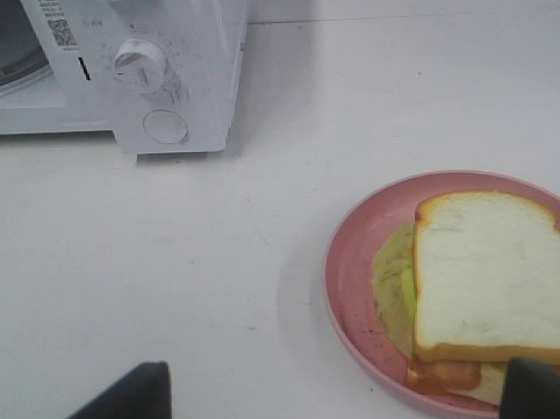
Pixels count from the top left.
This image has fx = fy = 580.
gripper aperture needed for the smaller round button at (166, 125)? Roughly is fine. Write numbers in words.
thirty-six millimetres
